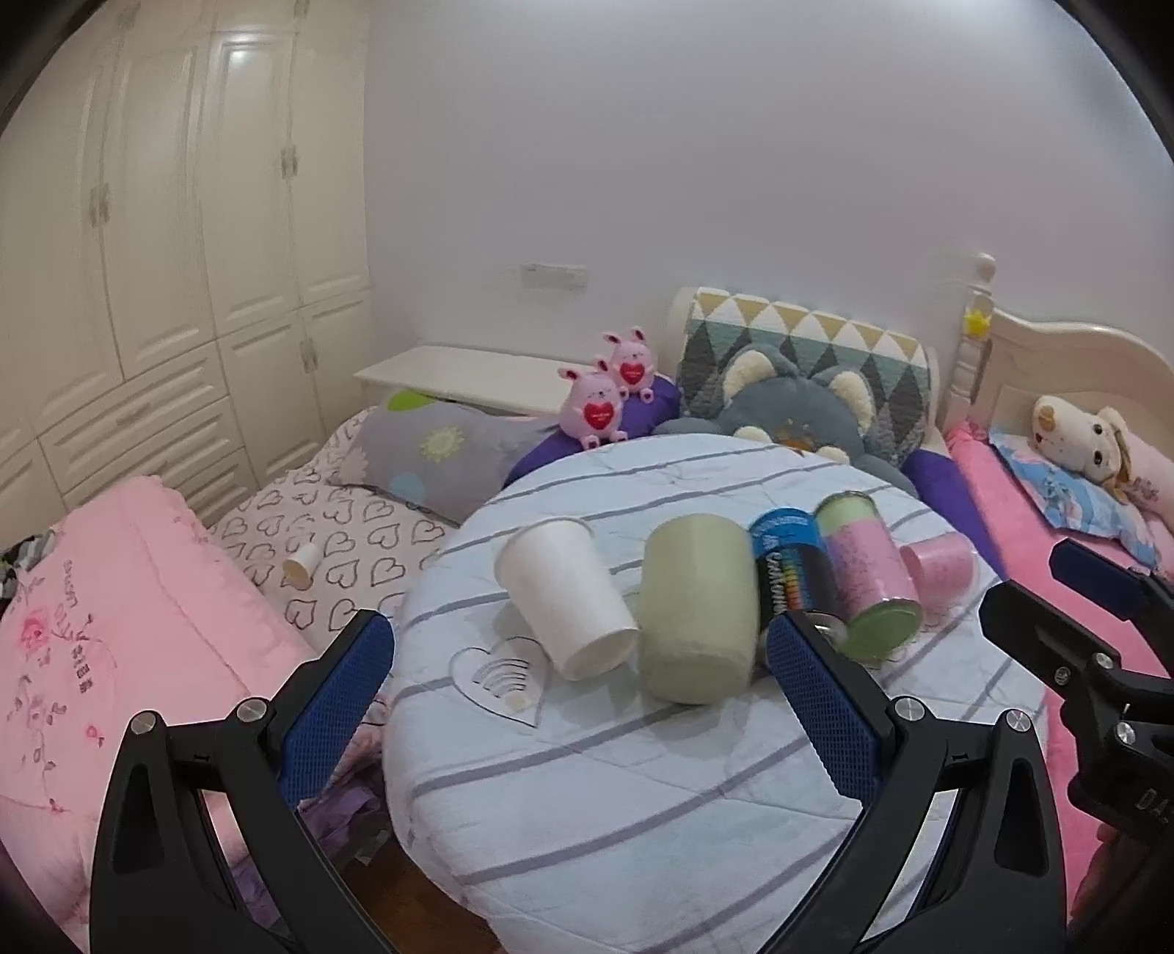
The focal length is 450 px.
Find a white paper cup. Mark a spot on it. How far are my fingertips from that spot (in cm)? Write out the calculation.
Where the fingertips would meet: at (577, 600), depth ~ 13.1 cm
White paper cup: at (564, 596), depth ~ 25.6 cm
Forward = object depth - fingertip depth = 25.6 - 13.1 = 12.5 cm
Right of the fingertips ~ -0.8 cm
Down from the fingertips ~ 3.1 cm
Total distance = sqrt(forward**2 + right**2 + down**2) = sqrt(12.5**2 + (-0.8)**2 + 3.1**2) = 12.9 cm
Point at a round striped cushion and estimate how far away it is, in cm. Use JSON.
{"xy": [587, 792], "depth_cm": 19.8}
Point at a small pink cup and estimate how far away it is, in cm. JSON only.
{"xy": [939, 567], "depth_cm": 26.9}
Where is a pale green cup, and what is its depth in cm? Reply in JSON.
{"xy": [698, 610], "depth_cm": 23.7}
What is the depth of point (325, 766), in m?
0.068
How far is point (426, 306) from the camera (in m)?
1.670
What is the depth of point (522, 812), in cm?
18.7
